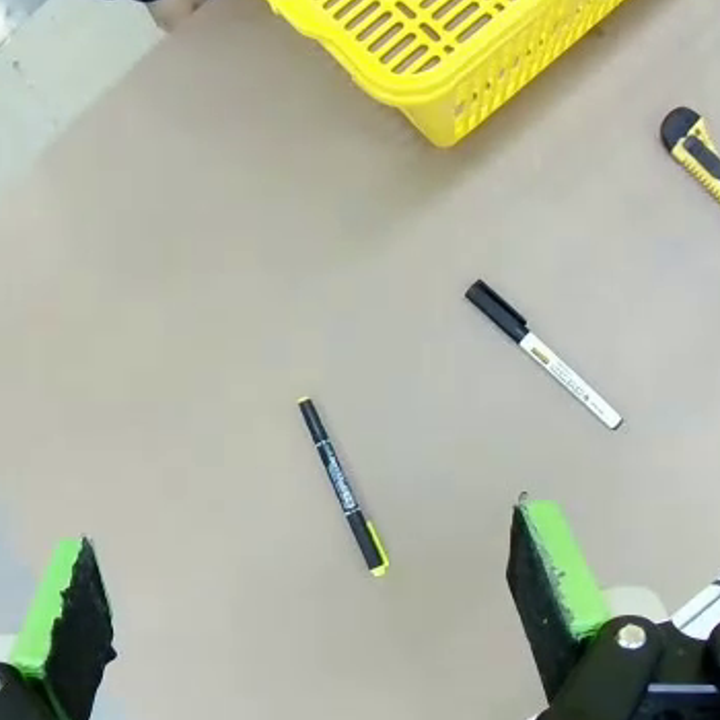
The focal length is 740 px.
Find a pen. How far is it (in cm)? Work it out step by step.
Pixel: (340, 486)
Edge pixels: (304, 400), (383, 575)
Size in pixels = sqrt((383 - 304)**2 + (575 - 400)**2) = 192 px
Real size ~ 13.5 cm
Distance from the camera = focal length * real size / size in pixels = 740 * 13.5 / 192 = 52.0 cm
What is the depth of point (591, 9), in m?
0.417
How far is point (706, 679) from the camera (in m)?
0.089
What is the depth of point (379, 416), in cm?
51.0
